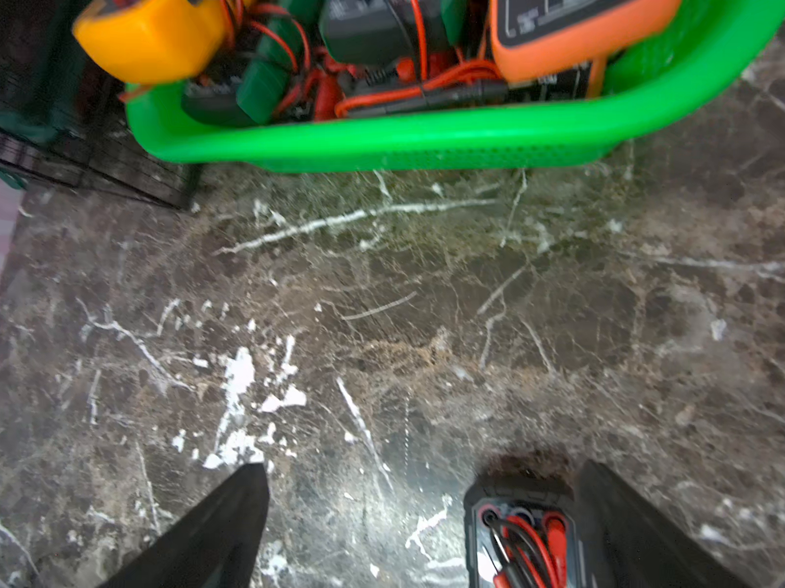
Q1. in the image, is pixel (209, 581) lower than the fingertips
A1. Yes.

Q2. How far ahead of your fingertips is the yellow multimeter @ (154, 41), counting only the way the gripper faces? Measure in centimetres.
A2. Close to 14.3 cm.

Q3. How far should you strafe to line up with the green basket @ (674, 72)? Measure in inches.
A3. Something like 3.7 in to the right.

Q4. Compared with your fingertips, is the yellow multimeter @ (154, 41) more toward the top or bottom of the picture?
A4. The yellow multimeter @ (154, 41) is closer to the top edge than the fingertips.

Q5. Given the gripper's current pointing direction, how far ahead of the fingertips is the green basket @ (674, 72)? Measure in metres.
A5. About 0.083 m.

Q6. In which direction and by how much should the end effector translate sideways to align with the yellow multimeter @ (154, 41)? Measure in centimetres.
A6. From here, 13.9 cm to the left.

